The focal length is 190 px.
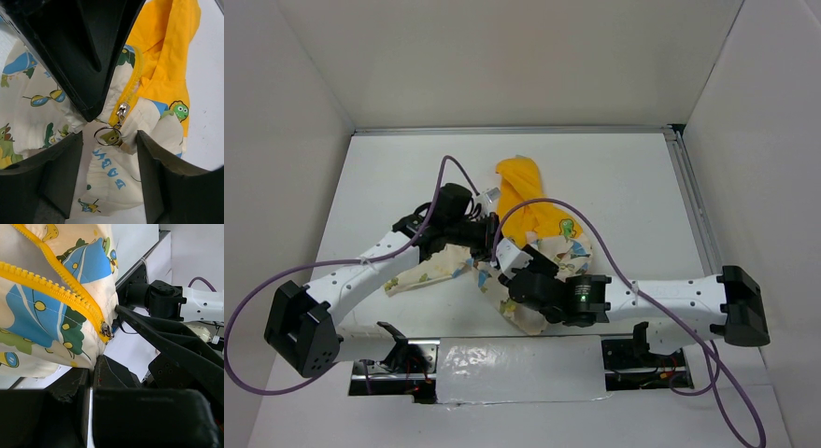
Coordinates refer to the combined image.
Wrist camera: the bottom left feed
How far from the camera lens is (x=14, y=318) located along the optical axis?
113mm

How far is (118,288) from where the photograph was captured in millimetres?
471

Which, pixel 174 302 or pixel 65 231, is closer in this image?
pixel 65 231

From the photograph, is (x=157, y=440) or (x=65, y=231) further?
(x=65, y=231)

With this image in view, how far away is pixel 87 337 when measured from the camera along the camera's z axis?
0.12 m

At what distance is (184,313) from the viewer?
418 millimetres

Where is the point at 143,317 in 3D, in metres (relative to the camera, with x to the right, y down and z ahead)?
(0.029, -0.017, 0.177)

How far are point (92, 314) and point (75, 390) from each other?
6.1cm

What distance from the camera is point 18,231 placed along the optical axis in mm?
226

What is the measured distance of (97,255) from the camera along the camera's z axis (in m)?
0.14

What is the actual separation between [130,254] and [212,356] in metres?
0.40

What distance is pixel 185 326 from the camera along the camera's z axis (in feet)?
0.63

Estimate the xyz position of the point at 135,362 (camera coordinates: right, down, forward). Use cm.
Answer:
(8.6, 9.8, 72.4)

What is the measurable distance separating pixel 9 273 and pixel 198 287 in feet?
2.38

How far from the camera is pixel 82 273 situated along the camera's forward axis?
0.459 feet

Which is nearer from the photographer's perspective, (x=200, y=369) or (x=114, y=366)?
(x=114, y=366)

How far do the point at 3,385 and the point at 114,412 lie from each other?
0.32m

